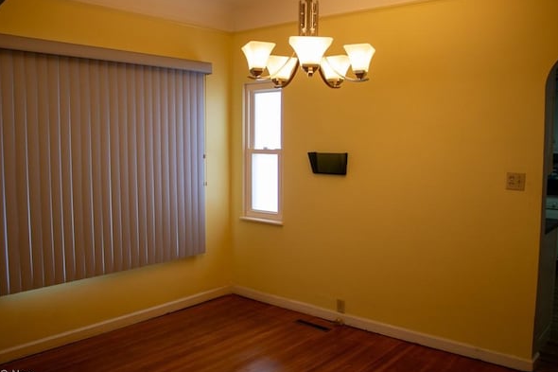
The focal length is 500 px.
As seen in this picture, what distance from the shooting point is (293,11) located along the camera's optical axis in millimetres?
4233

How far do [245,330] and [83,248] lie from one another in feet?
4.65

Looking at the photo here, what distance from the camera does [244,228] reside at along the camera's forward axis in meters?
4.86

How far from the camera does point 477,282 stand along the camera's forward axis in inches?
135

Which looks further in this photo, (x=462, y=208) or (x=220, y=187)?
(x=220, y=187)

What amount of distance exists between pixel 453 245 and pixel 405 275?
18.1 inches

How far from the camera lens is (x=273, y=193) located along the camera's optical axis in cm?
470

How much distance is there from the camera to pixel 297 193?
14.5 feet

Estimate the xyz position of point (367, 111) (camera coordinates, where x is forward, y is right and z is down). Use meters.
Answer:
(3.88, 0.69, -0.59)

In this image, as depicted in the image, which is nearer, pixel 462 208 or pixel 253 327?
pixel 462 208

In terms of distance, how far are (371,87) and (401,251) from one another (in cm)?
128

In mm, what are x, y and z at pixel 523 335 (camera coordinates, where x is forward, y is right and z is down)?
(3281, 1626, 993)

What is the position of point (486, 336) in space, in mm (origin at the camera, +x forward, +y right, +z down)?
(3424, 1439, 1042)

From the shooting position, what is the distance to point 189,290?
463cm

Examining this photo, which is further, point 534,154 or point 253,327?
point 253,327

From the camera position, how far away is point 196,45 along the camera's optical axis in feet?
14.7

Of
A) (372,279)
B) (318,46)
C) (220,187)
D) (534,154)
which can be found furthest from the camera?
(220,187)

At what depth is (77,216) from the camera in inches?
145

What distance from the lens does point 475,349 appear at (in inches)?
136

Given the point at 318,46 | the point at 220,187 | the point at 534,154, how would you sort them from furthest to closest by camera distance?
1. the point at 220,187
2. the point at 534,154
3. the point at 318,46

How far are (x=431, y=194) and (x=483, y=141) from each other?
1.70ft

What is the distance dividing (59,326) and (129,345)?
21.1 inches

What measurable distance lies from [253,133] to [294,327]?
184cm
